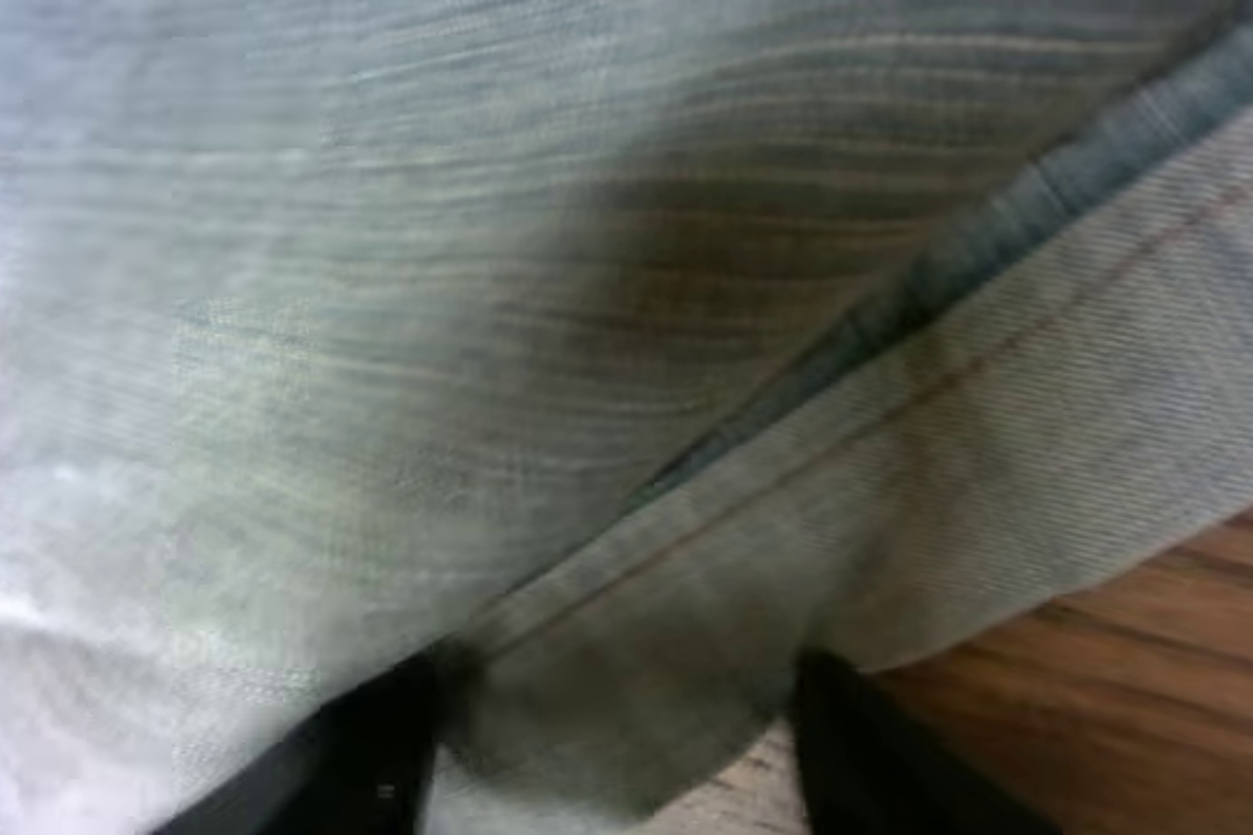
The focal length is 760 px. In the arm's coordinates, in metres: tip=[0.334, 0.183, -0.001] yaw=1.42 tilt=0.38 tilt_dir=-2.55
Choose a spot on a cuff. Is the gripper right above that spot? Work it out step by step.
Cuff: at (1036, 369)
Spot straight below the gripper: (625, 660)
Error right in the picture: about 0.046 m
Error up in the picture: about 0.041 m
Picture right, in the arm's axes = (cos(yaw), sin(yaw)) = (cos(1.42), sin(1.42)) = (0.150, 0.989)
Picture up, in the arm's axes = (-sin(yaw), cos(yaw)) = (-0.989, 0.150)
Move = error right * picture right + error up * picture up = 0.046 * (0.150, 0.989) + 0.041 * (-0.989, 0.150) = (-0.034, 0.052) m
Target = tip + move = (0.334, 0.183) + (-0.034, 0.052) = (0.300, 0.235) m
Distance to move = sqrt((-0.034)^2 + 0.052^2) = 0.062 m
Lined up (within 0.02 m)? 0.062 >= 0.02, so no
